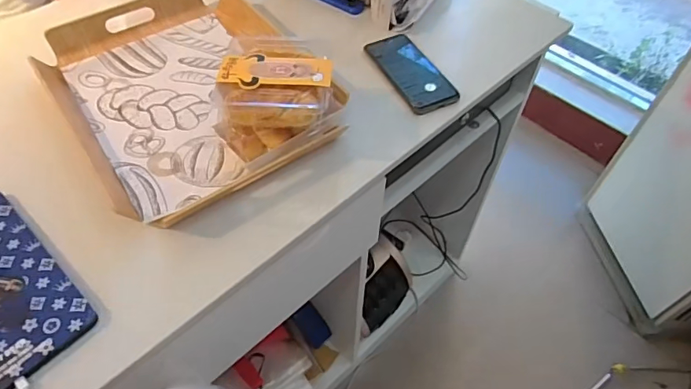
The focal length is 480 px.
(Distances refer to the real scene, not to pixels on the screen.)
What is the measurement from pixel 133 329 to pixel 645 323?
1429mm

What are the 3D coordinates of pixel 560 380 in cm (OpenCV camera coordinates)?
(58.6, 51.0, 132.2)

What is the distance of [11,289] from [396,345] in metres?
1.174

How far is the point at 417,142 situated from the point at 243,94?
0.245 m

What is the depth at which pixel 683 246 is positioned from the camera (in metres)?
1.218

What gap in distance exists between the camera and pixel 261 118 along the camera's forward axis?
1.843ft

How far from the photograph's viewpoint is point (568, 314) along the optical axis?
1.390 meters

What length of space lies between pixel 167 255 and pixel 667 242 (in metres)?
1.258

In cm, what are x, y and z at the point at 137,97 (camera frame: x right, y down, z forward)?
(-30.3, -14.2, 69.1)

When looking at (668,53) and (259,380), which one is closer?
(259,380)

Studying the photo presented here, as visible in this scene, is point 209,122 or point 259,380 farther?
point 259,380

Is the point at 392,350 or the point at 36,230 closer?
the point at 36,230

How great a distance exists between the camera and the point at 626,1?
2361 millimetres

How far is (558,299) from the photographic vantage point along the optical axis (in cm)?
140.4

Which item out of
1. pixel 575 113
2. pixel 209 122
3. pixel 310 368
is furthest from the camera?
pixel 575 113

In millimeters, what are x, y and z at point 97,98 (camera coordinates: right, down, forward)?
(-357, -138, 685)

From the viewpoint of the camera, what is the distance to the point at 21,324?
47.4 centimetres

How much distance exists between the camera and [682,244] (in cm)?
121.7

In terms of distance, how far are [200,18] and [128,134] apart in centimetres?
26.9

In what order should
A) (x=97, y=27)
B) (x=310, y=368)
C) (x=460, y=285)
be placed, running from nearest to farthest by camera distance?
(x=97, y=27) < (x=310, y=368) < (x=460, y=285)

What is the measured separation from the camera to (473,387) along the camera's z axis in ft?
4.507

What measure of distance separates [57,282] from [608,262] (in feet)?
4.962

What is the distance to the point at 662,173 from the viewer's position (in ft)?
4.117
